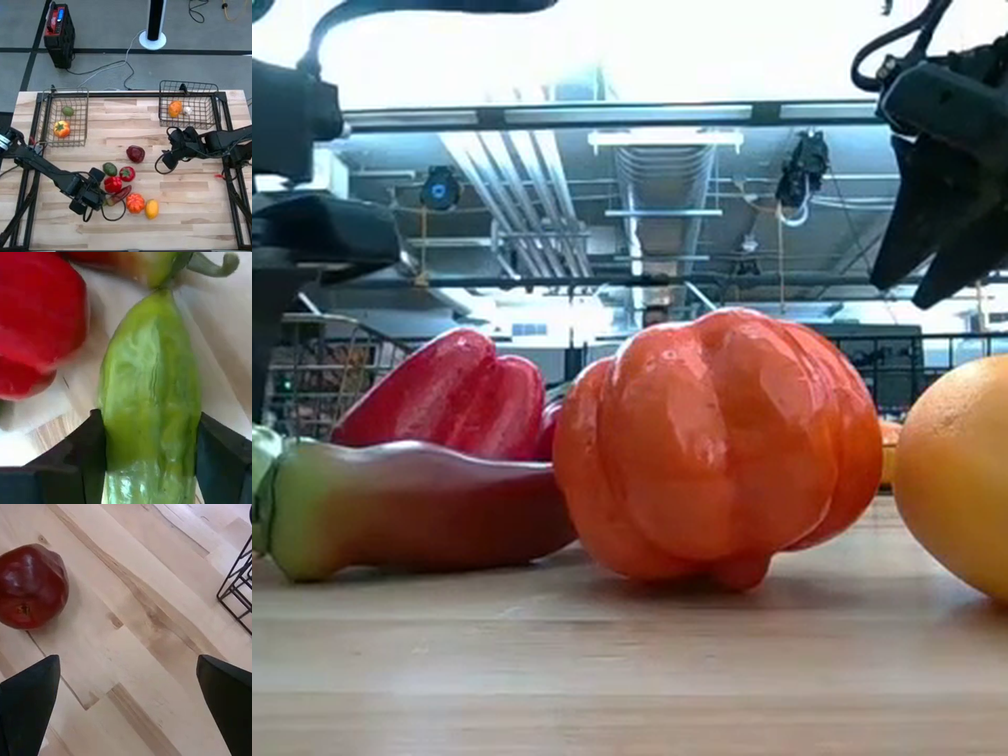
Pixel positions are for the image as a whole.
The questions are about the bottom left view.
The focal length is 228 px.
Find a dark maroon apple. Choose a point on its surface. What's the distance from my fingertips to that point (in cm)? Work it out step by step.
Where the fingertips would meet: pixel (135, 667), depth: about 10.9 cm
Dark maroon apple: pixel (25, 586), depth: about 18.9 cm
Forward = object depth - fingertip depth = 18.9 - 10.9 = 8.0 cm
Right of the fingertips: about -8.3 cm
Down from the fingertips: about -5.4 cm
Total distance = sqrt(forward^2 + right^2 + down^2) = sqrt(8.0^2 + (-8.3)^2 + (-5.4)^2) = 12.7 cm
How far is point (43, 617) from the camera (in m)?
0.209
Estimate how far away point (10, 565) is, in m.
0.191
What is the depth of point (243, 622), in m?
0.250
